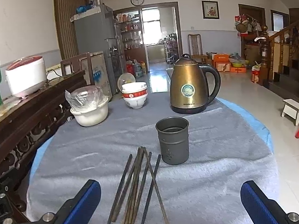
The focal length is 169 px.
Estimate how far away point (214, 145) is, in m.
0.482
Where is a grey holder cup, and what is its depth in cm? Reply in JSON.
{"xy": [173, 140], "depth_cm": 38.6}
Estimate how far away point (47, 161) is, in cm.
47.0
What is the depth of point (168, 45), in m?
4.555
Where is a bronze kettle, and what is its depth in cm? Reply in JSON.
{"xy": [190, 89], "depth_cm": 62.4}
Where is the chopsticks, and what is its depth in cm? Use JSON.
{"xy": [139, 190], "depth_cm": 36.0}
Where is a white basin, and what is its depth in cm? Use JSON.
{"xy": [90, 113], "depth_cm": 63.5}
